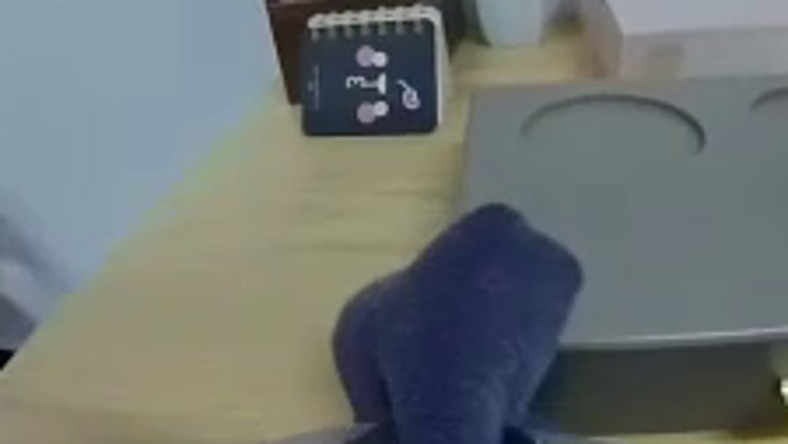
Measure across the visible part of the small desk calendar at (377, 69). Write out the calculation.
True size ~ 10.4 cm
Edge pixels: (302, 69), (446, 69)
Size in pixels = 446 - 302 = 144 px
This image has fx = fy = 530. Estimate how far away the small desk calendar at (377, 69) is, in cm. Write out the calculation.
Distance = focal length * true size / size in pixels = 530 * 10.4 / 144 = 38.3 cm
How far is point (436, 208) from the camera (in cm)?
27.9
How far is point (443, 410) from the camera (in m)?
0.097
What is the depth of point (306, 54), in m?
0.369
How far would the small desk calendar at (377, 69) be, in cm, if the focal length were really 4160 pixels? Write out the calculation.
Distance = focal length * true size / size in pixels = 4160 * 10.4 / 144 = 300.4 cm
